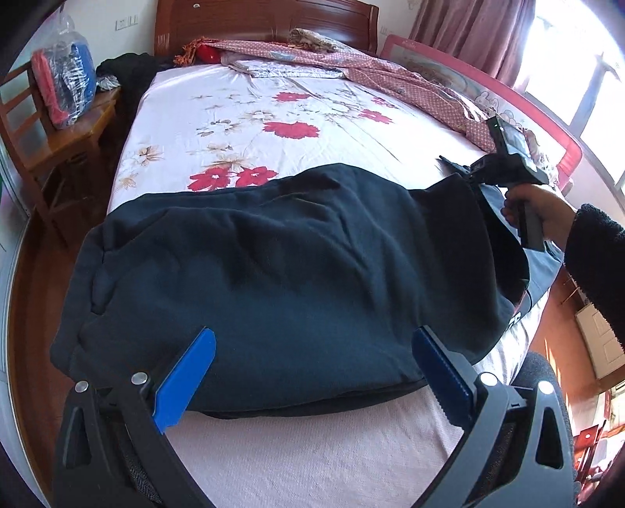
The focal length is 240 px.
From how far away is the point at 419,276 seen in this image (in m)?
0.215

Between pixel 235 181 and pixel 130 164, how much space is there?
184 mm

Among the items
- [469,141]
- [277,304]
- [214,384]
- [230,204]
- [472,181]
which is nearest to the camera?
[214,384]

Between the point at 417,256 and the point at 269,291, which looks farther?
the point at 417,256

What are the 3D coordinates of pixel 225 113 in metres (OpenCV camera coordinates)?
(-0.176, -0.300, 0.396)

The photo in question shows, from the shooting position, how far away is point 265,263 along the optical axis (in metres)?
0.171

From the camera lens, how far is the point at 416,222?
0.254 m

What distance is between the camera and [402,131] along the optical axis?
51.3 cm

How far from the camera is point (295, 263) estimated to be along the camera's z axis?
17.7 centimetres

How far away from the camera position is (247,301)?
0.494 feet

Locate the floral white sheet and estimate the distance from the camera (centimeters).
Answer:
(274, 117), 40.8 centimeters

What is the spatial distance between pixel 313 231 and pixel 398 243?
3.61 inches

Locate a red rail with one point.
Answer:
[547,129]

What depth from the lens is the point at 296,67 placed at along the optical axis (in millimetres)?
772

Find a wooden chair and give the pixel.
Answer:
(59,149)

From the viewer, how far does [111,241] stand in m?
0.145

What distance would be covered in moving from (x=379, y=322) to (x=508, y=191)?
297 mm

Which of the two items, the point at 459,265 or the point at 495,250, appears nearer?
the point at 459,265

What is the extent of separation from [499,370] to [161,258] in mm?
350

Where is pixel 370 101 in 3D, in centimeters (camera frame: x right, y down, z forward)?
(18.7, -52.9, 64.5)
